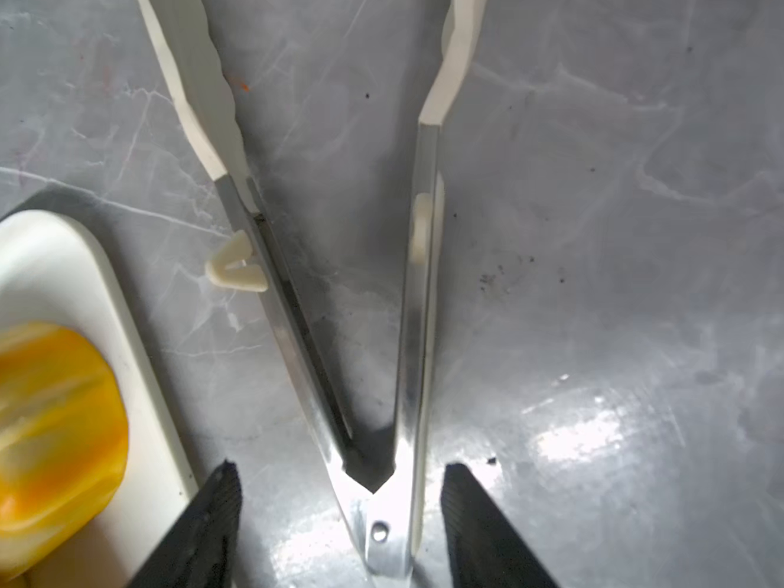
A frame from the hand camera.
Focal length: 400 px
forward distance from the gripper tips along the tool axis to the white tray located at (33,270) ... 4 in
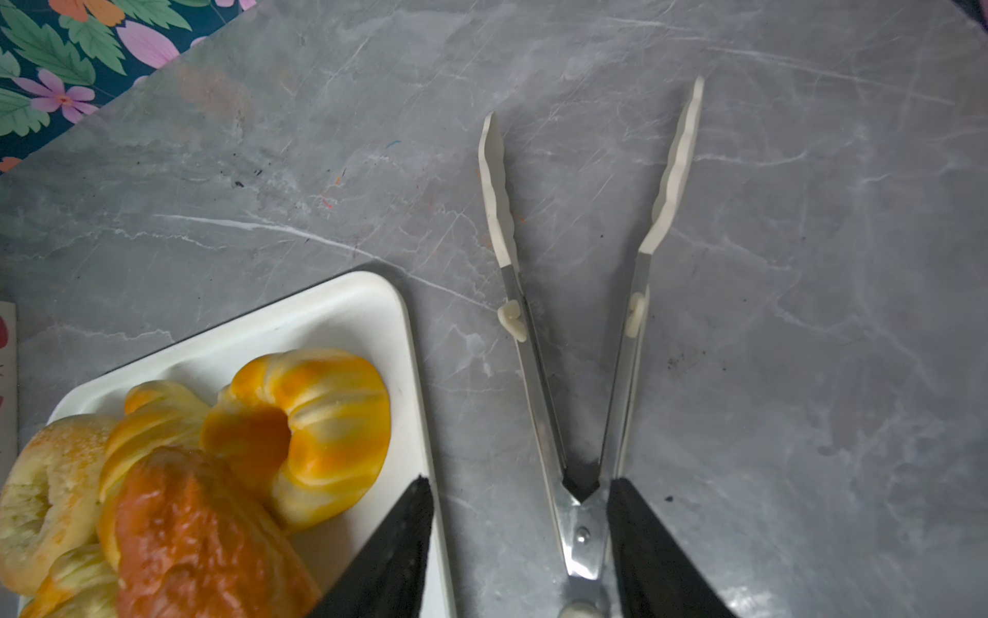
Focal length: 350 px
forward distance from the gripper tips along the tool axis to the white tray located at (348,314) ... 5 in
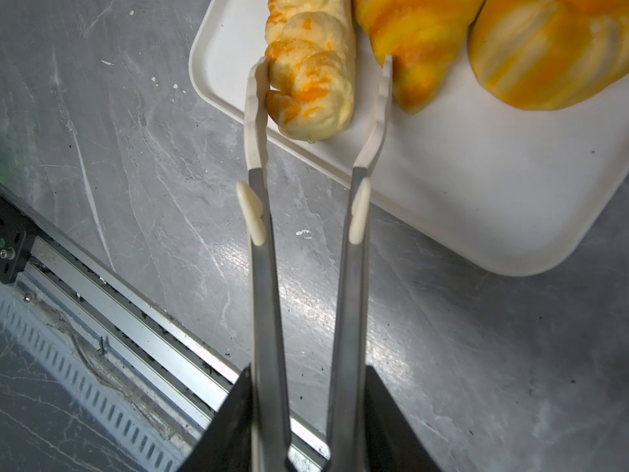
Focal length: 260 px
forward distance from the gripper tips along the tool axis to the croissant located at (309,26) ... 5 in
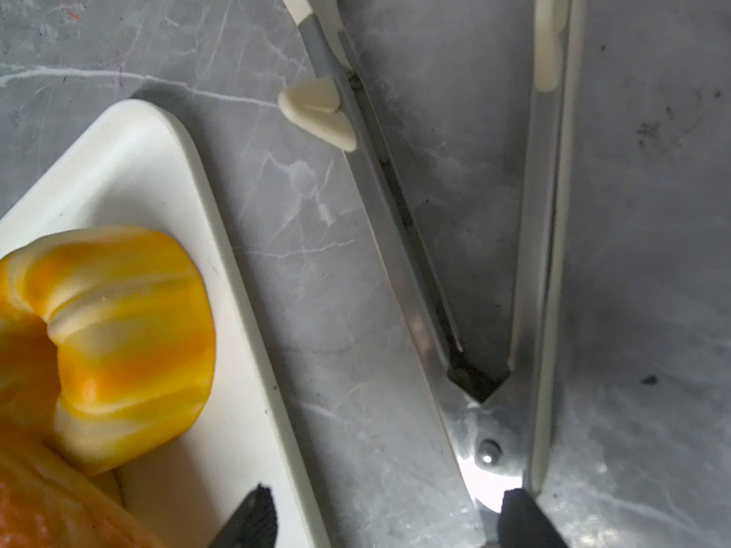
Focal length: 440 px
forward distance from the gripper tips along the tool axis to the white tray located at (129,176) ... 5 in
